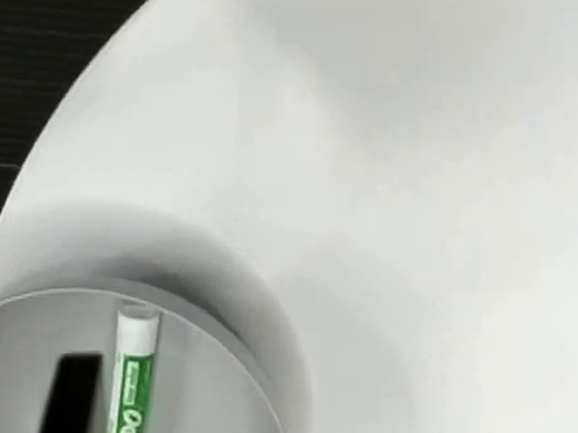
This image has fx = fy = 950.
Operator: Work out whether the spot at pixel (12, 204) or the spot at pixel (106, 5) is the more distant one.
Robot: the spot at pixel (106, 5)
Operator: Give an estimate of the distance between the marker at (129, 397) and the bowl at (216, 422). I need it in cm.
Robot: 4.6 cm
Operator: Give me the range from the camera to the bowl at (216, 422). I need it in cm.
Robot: 44.1 cm
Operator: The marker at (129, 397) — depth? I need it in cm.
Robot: 41.9 cm
